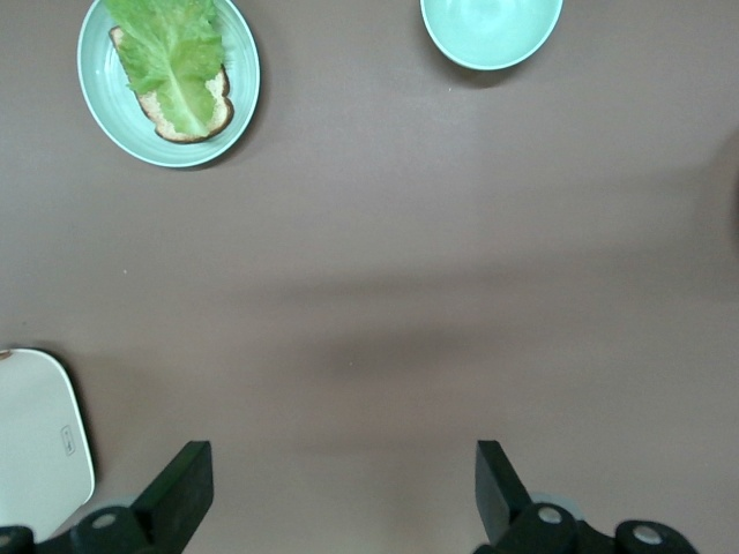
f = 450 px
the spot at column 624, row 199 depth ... 0.505m
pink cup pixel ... no pink cup in this image
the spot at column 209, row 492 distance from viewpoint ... 0.147m
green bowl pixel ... column 491, row 28
